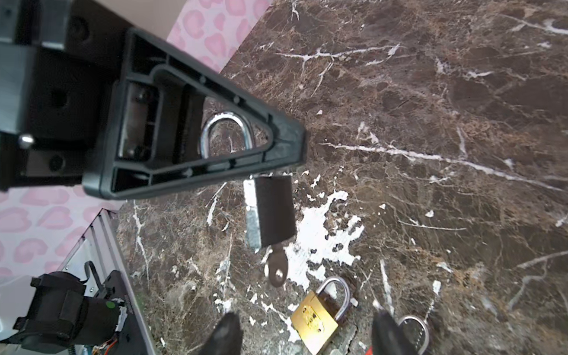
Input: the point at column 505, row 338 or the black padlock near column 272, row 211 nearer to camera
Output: the black padlock near column 272, row 211
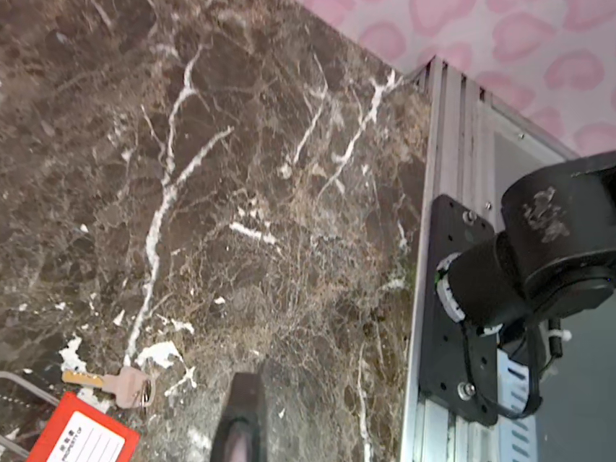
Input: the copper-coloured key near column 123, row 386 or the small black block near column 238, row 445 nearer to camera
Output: the small black block
